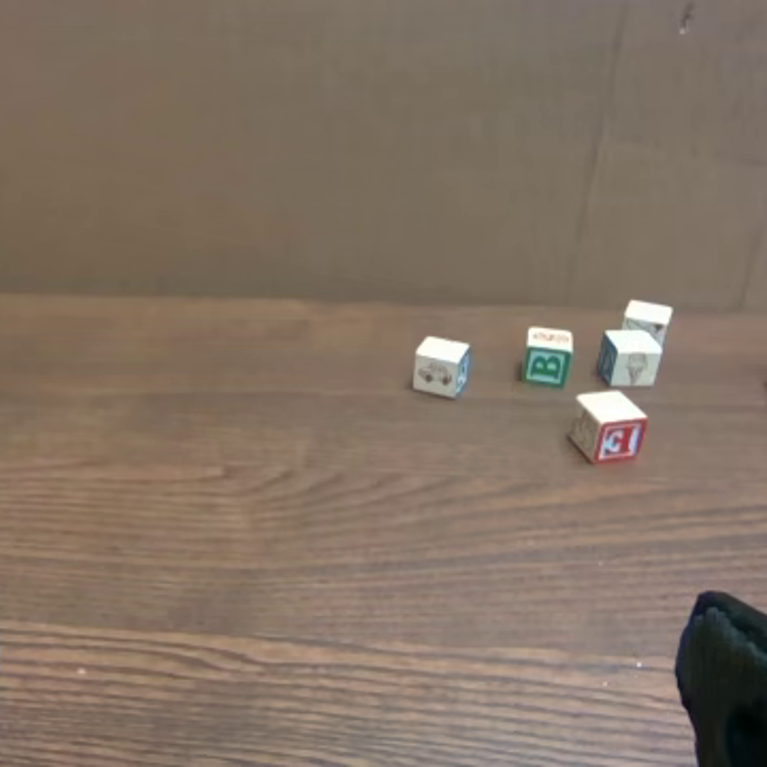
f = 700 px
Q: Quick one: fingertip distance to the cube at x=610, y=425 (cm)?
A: 34.5 cm
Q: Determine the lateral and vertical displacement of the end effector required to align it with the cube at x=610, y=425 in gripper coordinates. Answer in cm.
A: right: 17.1 cm and down: 12.2 cm
